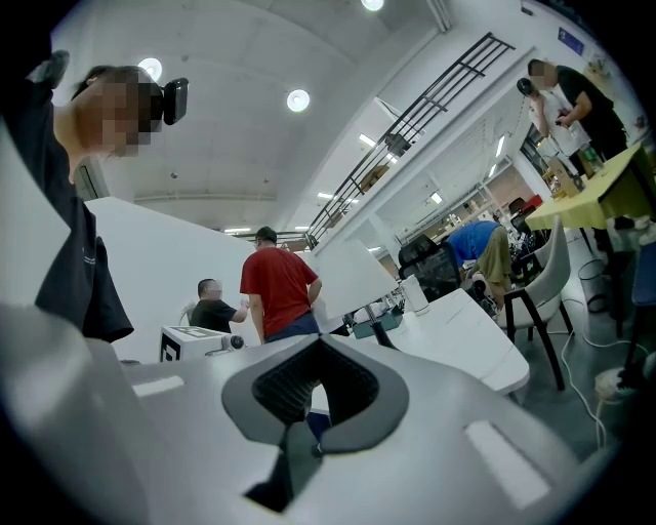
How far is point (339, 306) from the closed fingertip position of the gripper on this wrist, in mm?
247

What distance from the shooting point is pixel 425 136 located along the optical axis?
2.124m

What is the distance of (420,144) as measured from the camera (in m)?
2.235

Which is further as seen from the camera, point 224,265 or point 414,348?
point 224,265

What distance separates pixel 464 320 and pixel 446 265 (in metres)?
0.820

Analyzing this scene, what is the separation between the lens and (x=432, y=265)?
1097 millimetres

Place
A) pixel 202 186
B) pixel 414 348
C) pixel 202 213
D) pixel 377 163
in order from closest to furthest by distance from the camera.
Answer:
pixel 414 348
pixel 377 163
pixel 202 186
pixel 202 213

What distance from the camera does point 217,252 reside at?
2023 mm

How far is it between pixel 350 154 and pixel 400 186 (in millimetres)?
2626

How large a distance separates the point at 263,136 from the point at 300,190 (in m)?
2.213

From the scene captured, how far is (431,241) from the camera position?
1.057m

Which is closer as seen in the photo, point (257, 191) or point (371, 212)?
point (371, 212)

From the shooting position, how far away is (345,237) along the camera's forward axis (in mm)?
4093

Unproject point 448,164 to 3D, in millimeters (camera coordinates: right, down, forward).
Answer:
(2669, -2047, 2514)

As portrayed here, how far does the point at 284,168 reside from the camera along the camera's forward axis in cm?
453.5

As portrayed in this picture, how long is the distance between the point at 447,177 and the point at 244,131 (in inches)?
213.72

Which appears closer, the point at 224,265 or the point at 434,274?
the point at 434,274

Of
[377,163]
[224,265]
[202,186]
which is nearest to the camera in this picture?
[224,265]

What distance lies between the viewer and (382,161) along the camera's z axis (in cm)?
335.7

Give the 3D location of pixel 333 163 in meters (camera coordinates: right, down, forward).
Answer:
(0.300, -3.171, 4.662)

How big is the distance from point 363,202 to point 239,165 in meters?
3.950

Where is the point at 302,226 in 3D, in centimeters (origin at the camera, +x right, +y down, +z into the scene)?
(-97.5, -150.1, 686.0)

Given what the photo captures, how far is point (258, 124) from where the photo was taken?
3215 mm

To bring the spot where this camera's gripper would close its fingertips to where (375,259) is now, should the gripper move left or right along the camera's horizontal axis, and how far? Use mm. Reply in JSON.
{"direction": "right", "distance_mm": 140}

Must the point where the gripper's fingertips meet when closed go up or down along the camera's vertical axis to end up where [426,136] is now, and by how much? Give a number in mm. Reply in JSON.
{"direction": "up", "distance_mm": 2317}

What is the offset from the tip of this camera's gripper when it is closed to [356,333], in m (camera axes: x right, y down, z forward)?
(0.174, 0.340, 0.661)

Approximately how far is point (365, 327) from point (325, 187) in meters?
5.573
